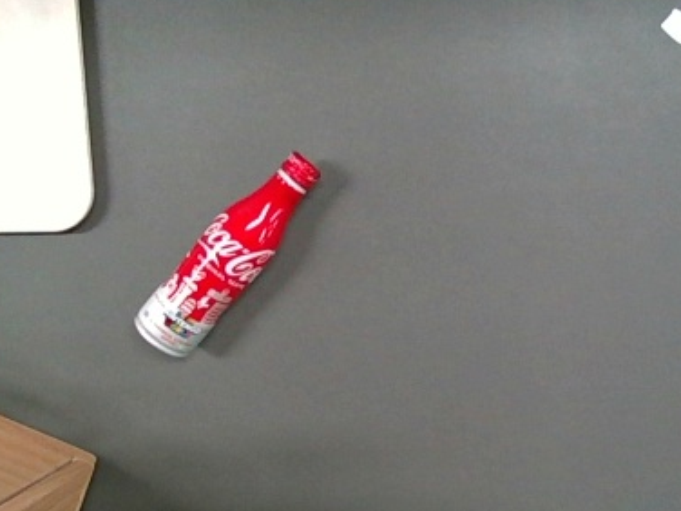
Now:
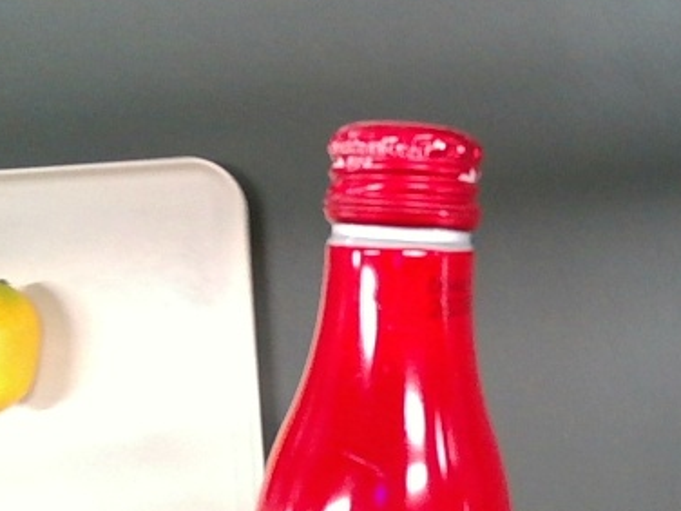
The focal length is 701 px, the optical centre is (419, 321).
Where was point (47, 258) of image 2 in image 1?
out of view
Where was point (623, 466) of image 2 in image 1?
[375, 156]
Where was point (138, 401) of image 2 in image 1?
out of view
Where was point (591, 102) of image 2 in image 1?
out of view
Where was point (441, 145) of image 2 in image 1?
moved
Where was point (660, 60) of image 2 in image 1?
out of view
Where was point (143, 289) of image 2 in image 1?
out of view
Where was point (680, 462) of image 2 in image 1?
[420, 155]
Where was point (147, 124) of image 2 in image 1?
out of view
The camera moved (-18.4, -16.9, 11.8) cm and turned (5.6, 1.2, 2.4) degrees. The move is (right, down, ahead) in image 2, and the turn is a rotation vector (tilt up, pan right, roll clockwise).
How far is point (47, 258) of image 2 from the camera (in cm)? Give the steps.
Same point in image 1: out of view, so can't triangulate
Estimated depth ≈ 45.2 cm
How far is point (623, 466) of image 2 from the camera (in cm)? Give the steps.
Same point in image 1: (375, 156)
Lens distortion: small
With the camera's turn undone = (375, 156) rotated by (-5.6, -1.2, -2.4) degrees = (356, 229)
Parallax in x = 356 - 623 = -267 px
Pixels from centre = 356 - 419 = -63 px
Depth = (focal length · move right - pixels from centre · move ahead) / parallax = (701 · (-18.4) - (-63) · 11.8) / (-267) = (-12898.4 - (-743.4)) / (-267) = -12155 / (-267) = 45.5 cm
